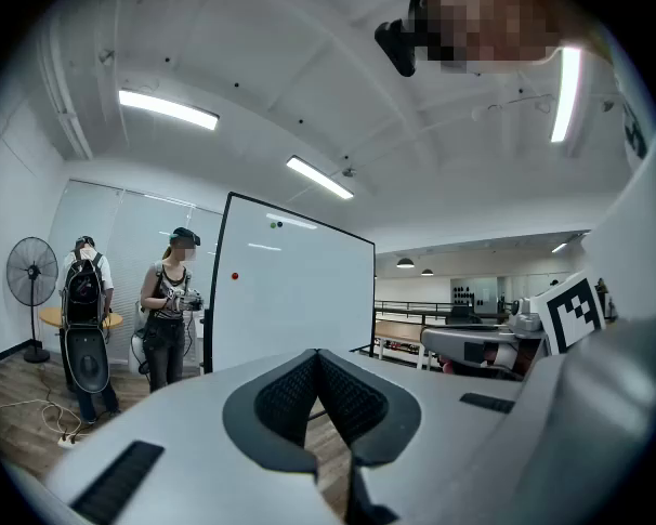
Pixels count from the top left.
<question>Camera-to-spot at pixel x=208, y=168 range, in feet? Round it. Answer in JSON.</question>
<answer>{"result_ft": 7}</answer>
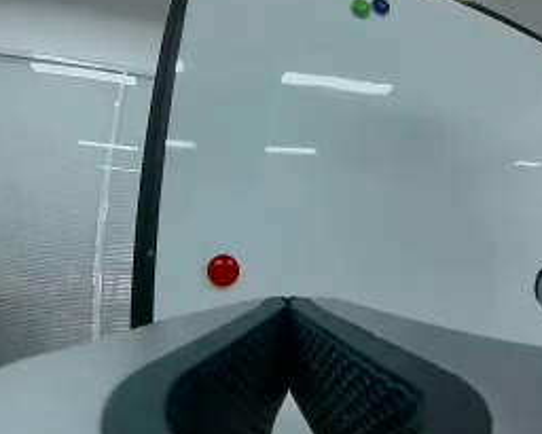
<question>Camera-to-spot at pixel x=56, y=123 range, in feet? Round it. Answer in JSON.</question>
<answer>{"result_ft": 7}</answer>
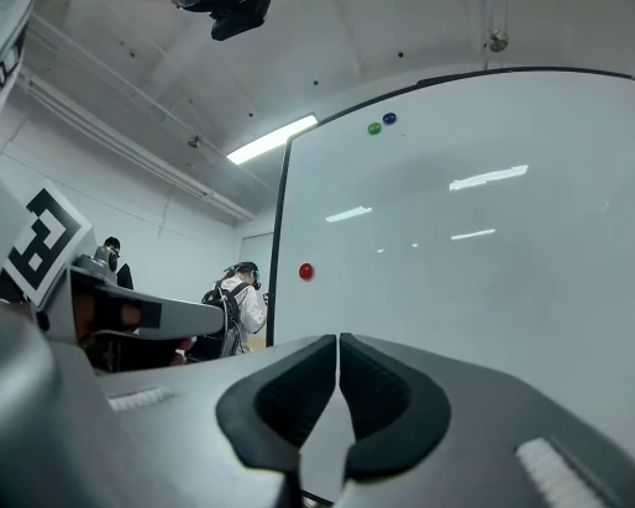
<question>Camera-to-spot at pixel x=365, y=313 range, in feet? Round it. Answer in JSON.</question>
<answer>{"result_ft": 1}</answer>
